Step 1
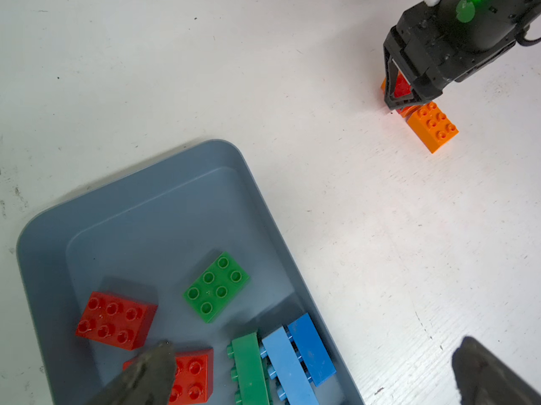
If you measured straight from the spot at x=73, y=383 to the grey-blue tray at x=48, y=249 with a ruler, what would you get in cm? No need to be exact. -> 11
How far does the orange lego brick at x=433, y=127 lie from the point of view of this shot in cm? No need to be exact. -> 29
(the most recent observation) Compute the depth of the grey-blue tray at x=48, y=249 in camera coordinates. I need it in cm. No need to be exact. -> 28
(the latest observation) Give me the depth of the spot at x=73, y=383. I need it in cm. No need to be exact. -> 24
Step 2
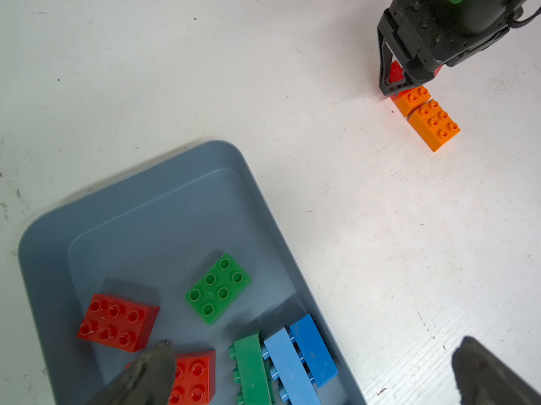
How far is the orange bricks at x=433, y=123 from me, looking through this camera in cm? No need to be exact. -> 29
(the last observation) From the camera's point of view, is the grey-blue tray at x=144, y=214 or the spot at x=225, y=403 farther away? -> grey-blue tray at x=144, y=214
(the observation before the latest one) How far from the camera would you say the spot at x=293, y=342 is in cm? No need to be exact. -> 23
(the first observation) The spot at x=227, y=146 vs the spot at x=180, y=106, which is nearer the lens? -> spot at x=227, y=146
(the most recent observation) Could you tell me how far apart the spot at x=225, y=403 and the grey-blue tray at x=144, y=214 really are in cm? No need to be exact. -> 18
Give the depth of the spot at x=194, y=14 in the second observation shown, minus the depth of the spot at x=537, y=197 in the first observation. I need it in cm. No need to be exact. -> 9
